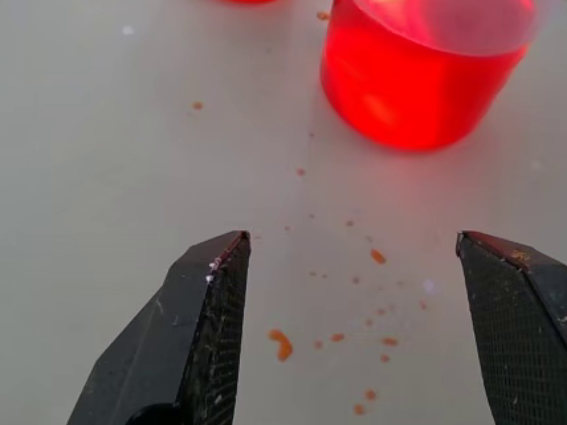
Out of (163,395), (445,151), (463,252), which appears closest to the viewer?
(163,395)

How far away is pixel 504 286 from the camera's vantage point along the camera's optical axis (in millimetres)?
79

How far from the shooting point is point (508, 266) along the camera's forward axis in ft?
0.25

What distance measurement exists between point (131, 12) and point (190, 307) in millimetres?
240

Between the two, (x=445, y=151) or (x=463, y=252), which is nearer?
(x=463, y=252)

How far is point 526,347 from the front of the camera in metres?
0.07

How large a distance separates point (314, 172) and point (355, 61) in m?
0.05

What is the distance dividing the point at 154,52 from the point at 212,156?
0.07 metres

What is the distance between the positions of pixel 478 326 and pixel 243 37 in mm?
215

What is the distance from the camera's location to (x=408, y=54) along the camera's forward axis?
0.20 m

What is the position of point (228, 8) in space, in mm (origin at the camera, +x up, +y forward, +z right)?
(110, 282, -29)

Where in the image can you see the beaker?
(433, 47)

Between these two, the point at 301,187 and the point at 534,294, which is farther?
the point at 301,187

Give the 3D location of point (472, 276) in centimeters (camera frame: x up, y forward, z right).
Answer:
(-1.2, 9.8, 3.6)

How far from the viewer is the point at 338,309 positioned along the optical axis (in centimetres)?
19.2

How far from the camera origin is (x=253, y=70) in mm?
258

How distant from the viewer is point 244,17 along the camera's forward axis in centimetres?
28.0

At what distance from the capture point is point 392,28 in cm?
19.5
